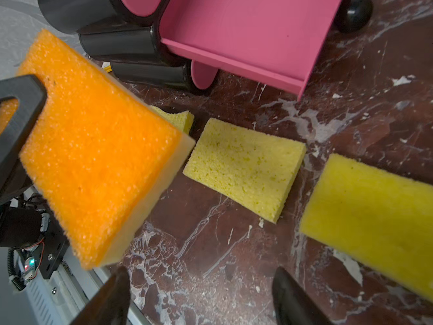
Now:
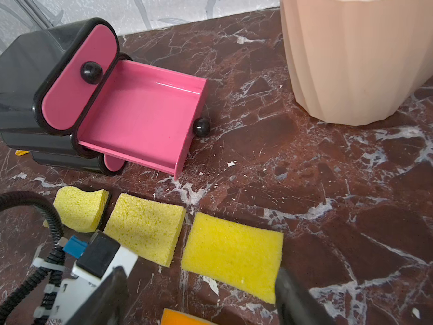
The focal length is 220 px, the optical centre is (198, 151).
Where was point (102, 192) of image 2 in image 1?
[187, 115]
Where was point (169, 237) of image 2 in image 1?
[281, 184]
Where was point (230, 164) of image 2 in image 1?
[399, 82]
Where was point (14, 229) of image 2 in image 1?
hidden
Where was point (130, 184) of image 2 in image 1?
[221, 108]
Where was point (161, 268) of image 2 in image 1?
[263, 221]
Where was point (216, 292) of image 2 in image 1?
[358, 280]
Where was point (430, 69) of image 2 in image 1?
out of view
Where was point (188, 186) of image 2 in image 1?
[311, 114]
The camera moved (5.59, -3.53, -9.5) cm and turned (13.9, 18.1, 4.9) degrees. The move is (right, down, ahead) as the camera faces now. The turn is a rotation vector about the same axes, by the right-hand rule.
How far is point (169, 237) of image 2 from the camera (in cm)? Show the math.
Same point in image 1: (281, 184)
Lens distortion: small, but non-square pixels can throw off triangulation
Estimated depth ~ 30.6 cm
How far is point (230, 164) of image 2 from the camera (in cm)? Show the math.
Same point in image 1: (399, 82)
Lens distortion: small
Without the rotation = (399, 82) rotated by (-13.9, -18.1, -4.9) degrees = (289, 135)
Disparity in x = 289 - 230 = 59 px
Pixels from centre = 289 - 198 = 91 px
Depth = (focal length * move right - pixels from centre * move ahead) / disparity = (220 * 5.59 - 91 * (-9.5)) / 59 = (1229.8 - (-864.5)) / 59 = 2094.3 / 59 = 35.5 cm
